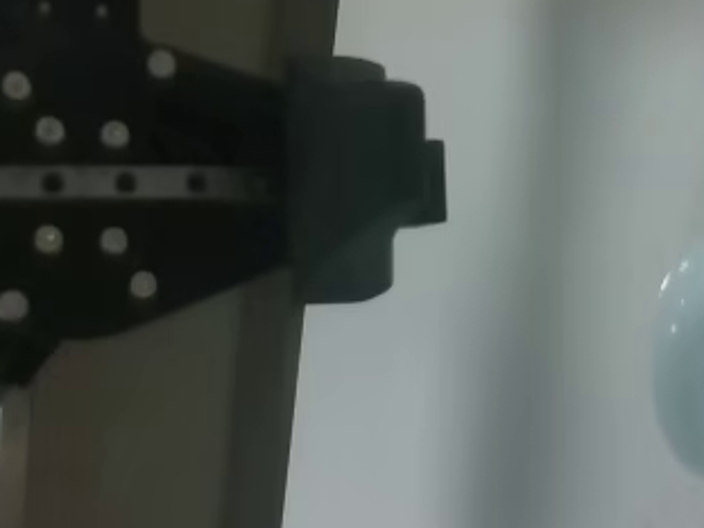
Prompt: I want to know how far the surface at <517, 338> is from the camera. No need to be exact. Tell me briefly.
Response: Measured from the camera, the surface at <517, 338> is 20in away.

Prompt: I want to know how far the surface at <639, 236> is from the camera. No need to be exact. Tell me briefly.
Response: Measured from the camera, the surface at <639, 236> is 17in away.

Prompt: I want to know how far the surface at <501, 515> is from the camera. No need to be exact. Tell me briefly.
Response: Measured from the camera, the surface at <501, 515> is 20in away.

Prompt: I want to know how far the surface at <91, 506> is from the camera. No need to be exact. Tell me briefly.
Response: Measured from the camera, the surface at <91, 506> is 49in away.

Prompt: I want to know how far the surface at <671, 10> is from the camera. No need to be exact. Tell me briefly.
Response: Measured from the camera, the surface at <671, 10> is 16in away.

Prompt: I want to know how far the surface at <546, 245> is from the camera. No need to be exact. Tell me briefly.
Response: Measured from the camera, the surface at <546, 245> is 19in away.

